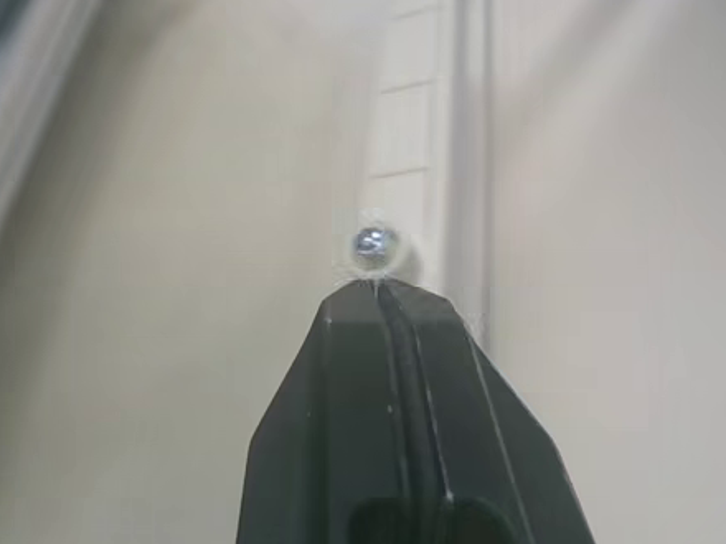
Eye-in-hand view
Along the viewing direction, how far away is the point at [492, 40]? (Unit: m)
0.209m.
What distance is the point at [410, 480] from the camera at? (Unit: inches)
2.4in.
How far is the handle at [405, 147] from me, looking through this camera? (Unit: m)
0.157m.
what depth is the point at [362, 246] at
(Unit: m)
0.116m.
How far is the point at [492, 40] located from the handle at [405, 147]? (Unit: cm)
7.5cm.
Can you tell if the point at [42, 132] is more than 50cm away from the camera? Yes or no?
No.
